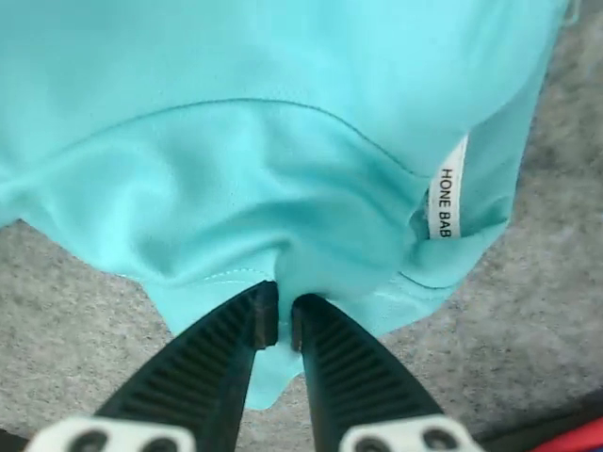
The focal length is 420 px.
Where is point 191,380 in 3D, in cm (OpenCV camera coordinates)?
(-2.5, 3.2, 8.9)

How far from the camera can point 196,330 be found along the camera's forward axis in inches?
4.09

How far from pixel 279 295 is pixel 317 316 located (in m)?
0.019

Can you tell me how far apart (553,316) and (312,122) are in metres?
0.125

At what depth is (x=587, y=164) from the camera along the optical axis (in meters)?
0.132

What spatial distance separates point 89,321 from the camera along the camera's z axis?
0.194m

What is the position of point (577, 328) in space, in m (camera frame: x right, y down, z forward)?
(0.107, 0.041, 0.171)

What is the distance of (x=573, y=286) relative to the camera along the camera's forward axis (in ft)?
0.523

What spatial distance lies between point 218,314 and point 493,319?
0.117 meters

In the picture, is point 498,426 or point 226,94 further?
point 498,426

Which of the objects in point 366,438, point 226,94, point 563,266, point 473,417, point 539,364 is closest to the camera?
point 366,438

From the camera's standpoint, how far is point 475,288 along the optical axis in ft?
0.538

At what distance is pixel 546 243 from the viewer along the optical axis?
15.0 centimetres

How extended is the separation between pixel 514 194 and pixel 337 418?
0.318 ft

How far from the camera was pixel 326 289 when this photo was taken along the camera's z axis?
0.133 meters

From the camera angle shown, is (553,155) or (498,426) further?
(498,426)

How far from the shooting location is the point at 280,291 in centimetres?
13.2

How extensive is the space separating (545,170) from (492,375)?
10.2 cm

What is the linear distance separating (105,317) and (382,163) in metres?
0.144

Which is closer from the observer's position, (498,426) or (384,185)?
(384,185)

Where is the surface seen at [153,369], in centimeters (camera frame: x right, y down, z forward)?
(-3.3, 3.0, 9.0)

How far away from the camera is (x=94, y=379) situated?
0.719ft

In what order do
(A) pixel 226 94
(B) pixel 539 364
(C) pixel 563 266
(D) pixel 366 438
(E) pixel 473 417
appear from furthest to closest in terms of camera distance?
(E) pixel 473 417 > (B) pixel 539 364 > (C) pixel 563 266 > (A) pixel 226 94 > (D) pixel 366 438
